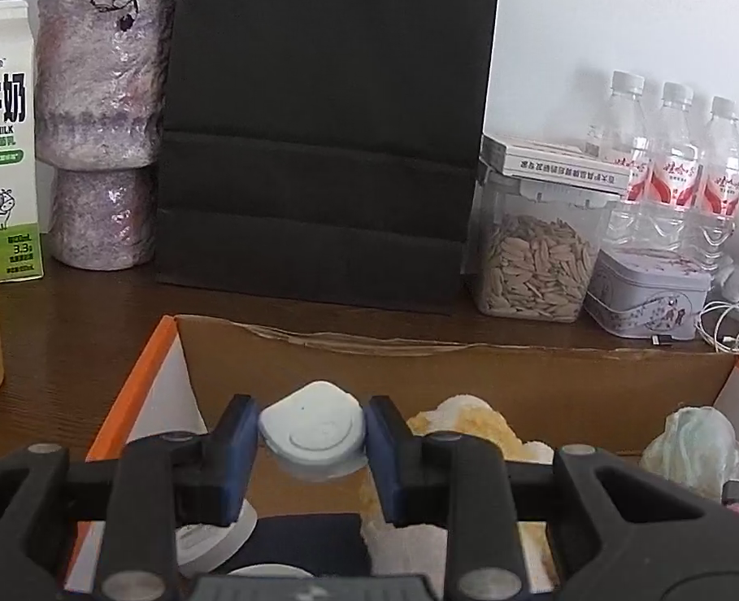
How far apart are the surface at (64, 405) and the surface at (393, 535) in real space, point to point? Reply in plain English.
Answer:
The surface at (64, 405) and the surface at (393, 535) sit about 23.0 centimeters from each other.
How much is the distance from the surface at (660, 237) to the surface at (93, 186)? Reply in plain English.
Answer:
The real-world distance between the surface at (660, 237) and the surface at (93, 186) is approximately 54.0 centimeters.
Guess how far the surface at (430, 310) is from the lens. Reply in plain English.
Answer:
From where the picture was taken, the surface at (430, 310) is about 50.8 centimeters away.
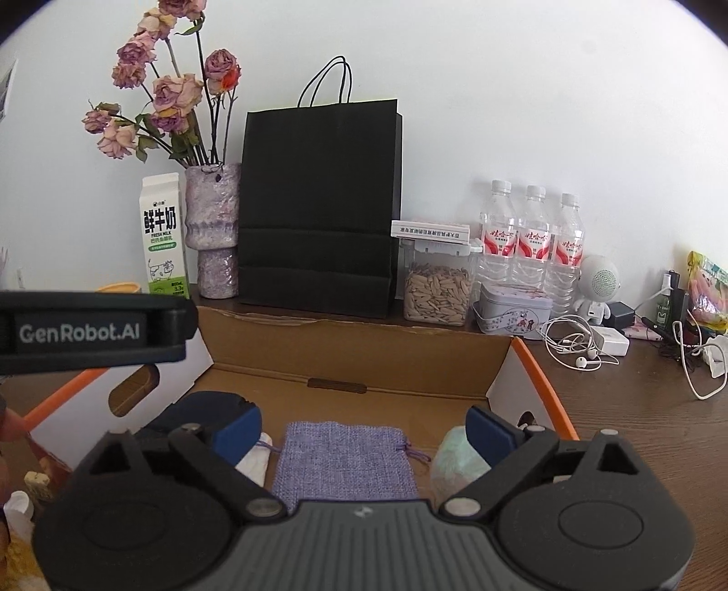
How far apart are the surface at (511, 169) and the surface at (104, 157) in real space, point to point? Reply in plain English.
Answer:
The surface at (511, 169) and the surface at (104, 157) sit about 97.2 centimeters from each other.
How much is the distance from the surface at (127, 125) to the surface at (569, 158)? Reply in plain English.
Answer:
The real-world distance between the surface at (127, 125) and the surface at (569, 158) is approximately 76.1 centimeters.
Guess how far the surface at (183, 282) is from the lens. Reply in plain English.
Answer:
From where the picture was taken, the surface at (183, 282) is about 53.1 centimeters away.
